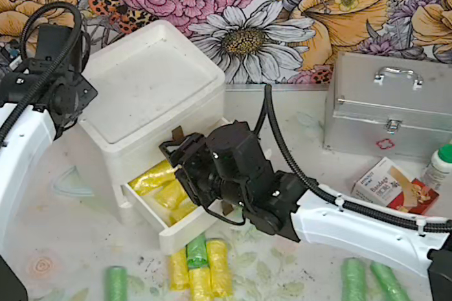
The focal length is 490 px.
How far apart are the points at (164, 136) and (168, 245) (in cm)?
18.7
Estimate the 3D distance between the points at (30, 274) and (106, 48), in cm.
45.1
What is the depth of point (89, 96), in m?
0.778
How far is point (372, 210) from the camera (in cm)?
55.2
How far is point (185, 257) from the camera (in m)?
0.924
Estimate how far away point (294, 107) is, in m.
1.234
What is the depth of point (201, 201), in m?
0.778
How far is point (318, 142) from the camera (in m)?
1.136
